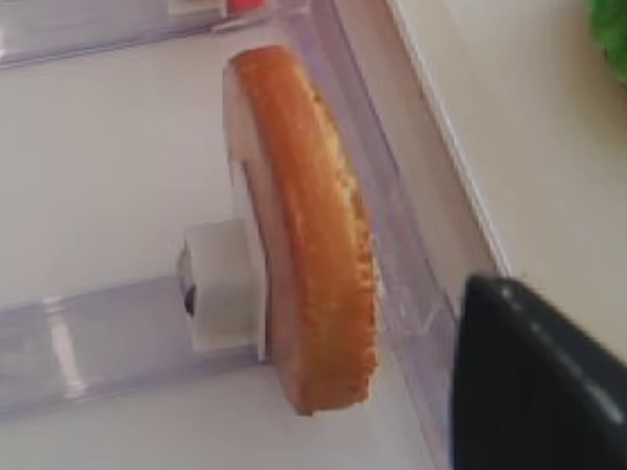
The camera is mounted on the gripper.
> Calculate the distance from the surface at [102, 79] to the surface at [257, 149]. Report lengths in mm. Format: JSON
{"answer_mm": 138}
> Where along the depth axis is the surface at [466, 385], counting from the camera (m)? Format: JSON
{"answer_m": 0.116}
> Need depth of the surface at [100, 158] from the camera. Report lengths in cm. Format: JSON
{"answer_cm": 37.1}
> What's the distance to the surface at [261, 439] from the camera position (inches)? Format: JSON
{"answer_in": 13.0}
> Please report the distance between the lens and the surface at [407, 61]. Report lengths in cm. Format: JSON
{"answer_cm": 38.3}
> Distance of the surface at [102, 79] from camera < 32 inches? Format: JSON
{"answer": true}
